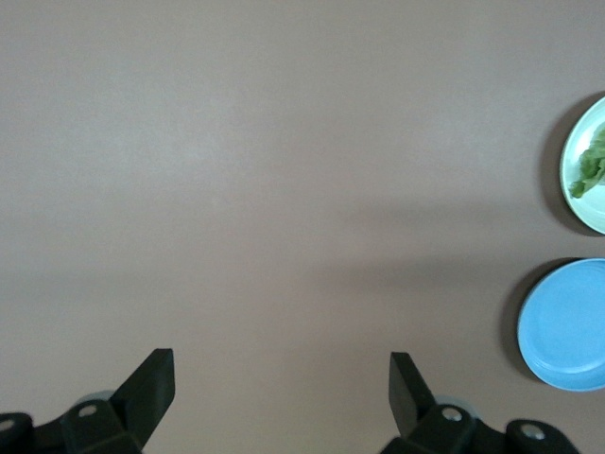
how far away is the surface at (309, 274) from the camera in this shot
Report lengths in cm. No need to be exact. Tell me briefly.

About 51 centimetres.

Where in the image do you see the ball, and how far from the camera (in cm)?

I'd need a view that shows the ball, and this one doesn't.

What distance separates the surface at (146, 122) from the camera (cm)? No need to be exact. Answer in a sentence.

It's roughly 47 centimetres from the lens.

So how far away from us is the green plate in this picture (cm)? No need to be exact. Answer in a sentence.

Its depth is about 50 centimetres.

